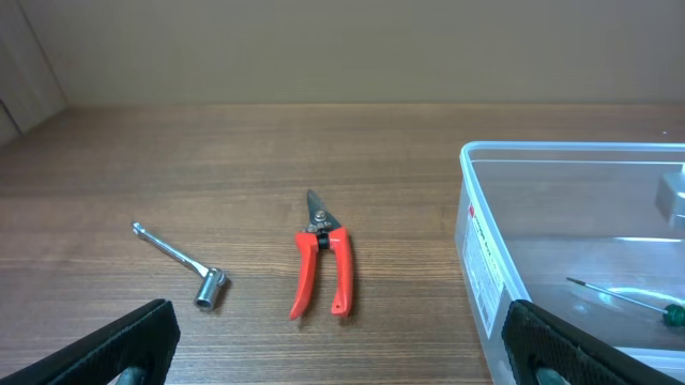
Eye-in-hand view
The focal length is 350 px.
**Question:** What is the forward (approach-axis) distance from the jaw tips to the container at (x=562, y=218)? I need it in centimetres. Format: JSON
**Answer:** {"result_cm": 20.8}

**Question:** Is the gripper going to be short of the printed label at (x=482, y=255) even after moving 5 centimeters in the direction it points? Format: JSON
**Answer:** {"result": true}

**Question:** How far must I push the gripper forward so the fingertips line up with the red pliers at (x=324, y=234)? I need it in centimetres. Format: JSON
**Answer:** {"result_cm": 21.6}

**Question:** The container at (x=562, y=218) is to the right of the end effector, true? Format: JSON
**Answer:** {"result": true}

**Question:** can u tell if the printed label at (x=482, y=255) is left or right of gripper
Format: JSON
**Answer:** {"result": "right"}

